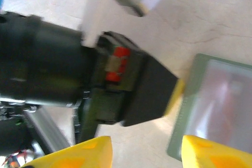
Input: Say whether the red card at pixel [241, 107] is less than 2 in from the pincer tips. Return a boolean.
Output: false
